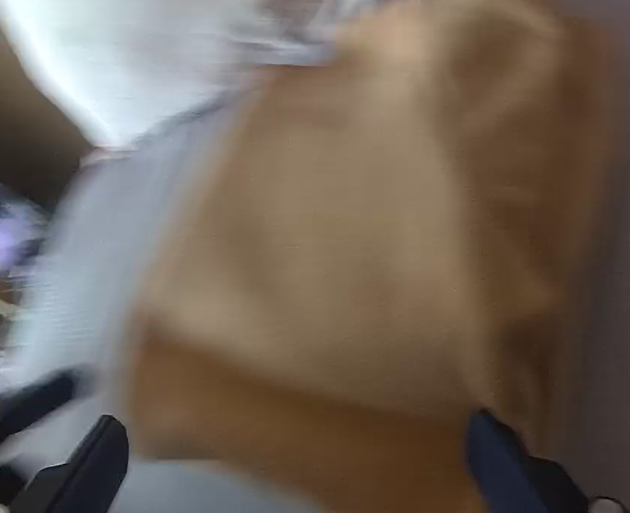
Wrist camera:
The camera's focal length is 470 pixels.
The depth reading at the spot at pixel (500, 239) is 128 mm.
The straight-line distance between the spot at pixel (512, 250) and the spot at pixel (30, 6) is 482 mm.
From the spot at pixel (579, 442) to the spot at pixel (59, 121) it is 997 mm.
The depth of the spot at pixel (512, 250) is 127 mm.
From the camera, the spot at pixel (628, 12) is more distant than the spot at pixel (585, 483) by 43 mm.
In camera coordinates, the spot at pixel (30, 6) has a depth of 353 mm.
